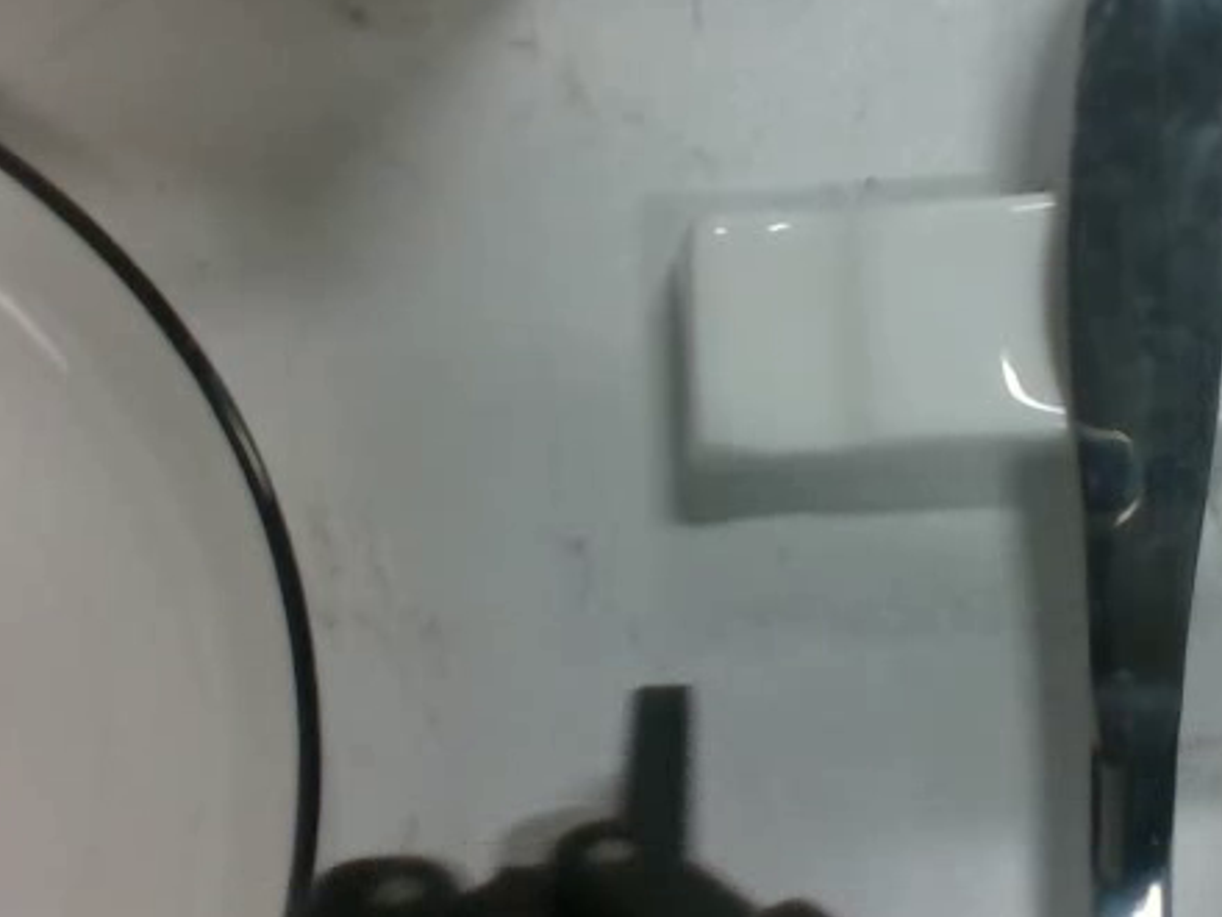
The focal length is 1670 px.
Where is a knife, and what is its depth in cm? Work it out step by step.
Location: (1151, 187)
Opposite edges: (1071, 390), (1218, 398)
Size in pixels = √((1218 − 1071)² + (398 − 390)²) = 147 px
Physical size ≈ 1.7 cm
Distance = focal length × physical size ÷ size in pixels = 1670 × 1.7 ÷ 147 = 19.3 cm
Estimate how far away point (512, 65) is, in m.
0.22
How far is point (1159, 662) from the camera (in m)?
0.20
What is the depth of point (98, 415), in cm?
20.9
